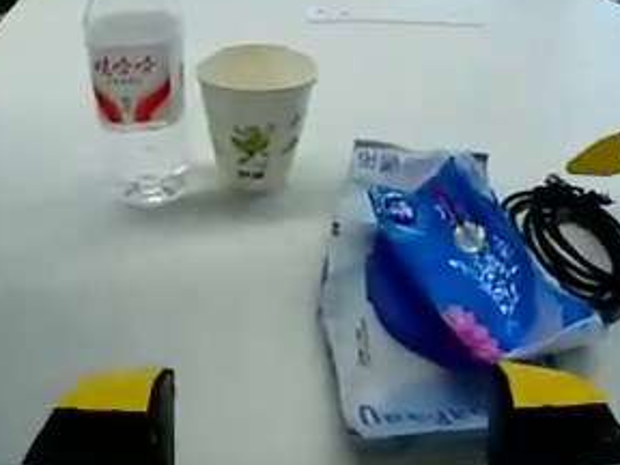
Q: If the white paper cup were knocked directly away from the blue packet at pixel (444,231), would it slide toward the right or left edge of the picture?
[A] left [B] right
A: [A] left
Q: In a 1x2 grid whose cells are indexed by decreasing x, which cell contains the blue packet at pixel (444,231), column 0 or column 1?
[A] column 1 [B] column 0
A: [B] column 0
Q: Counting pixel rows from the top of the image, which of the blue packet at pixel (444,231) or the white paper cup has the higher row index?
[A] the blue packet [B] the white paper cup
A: [A] the blue packet
